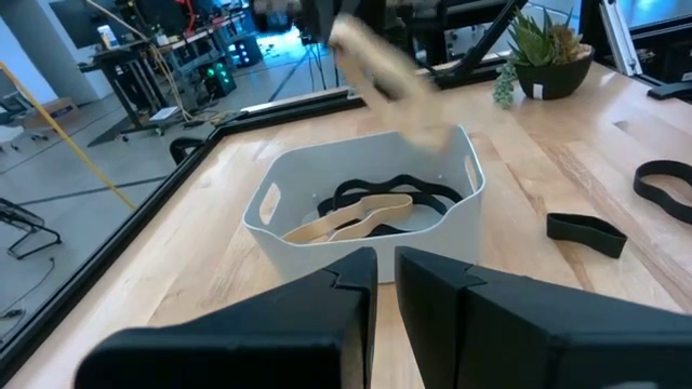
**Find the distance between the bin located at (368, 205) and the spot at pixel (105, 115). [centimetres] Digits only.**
574.7

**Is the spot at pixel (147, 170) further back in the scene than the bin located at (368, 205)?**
yes

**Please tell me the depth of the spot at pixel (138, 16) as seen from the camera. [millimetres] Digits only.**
3632

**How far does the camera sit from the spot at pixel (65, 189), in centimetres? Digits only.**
324.6

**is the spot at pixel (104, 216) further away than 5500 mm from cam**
no

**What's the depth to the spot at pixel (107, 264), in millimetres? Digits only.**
427

